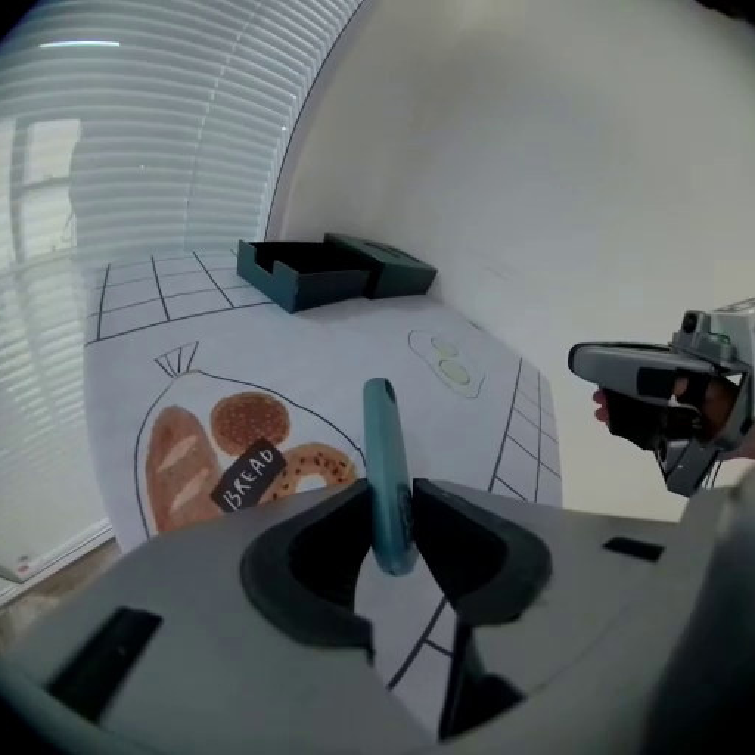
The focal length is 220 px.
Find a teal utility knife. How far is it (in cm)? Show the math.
Location: (384, 472)
Edge pixels: (367, 478), (409, 474)
Span in pixels = sqrt((409 - 367)**2 + (478 - 474)**2) = 42 px
Physical span ~ 2.0 cm
Depth = focal length * physical span / span in pixels = 220 * 2.0 / 42 = 10.5 cm
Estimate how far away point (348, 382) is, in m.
0.197
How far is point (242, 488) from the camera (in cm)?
10.1
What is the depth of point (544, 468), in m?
0.208
